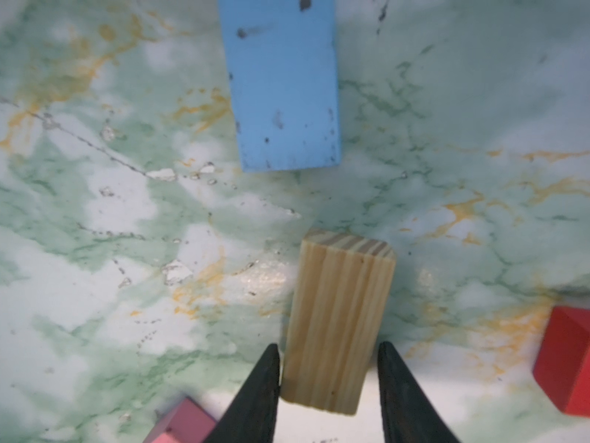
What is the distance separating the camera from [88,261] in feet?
0.363

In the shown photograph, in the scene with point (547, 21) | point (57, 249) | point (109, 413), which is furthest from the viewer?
point (109, 413)

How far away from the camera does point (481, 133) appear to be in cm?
7.0

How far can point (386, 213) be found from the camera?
0.269 ft

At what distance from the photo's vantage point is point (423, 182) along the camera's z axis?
7.7 cm

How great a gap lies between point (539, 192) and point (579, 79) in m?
0.031

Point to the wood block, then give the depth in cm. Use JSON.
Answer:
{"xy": [340, 298], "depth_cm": 7.7}

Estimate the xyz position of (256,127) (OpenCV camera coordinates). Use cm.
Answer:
(-1.0, -2.4, 6.8)

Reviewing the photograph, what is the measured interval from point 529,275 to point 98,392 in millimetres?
191

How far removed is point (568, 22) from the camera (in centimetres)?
5.9

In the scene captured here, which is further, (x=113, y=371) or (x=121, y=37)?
(x=113, y=371)

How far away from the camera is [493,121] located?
0.225 feet

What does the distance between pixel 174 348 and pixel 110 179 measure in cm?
7.0

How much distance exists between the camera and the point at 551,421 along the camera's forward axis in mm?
90

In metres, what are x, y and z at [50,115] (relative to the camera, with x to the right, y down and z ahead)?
(-0.085, -0.035, 0.097)

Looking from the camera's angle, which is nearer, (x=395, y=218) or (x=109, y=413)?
(x=395, y=218)

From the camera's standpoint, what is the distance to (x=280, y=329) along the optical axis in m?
0.102

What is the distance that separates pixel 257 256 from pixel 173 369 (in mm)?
67
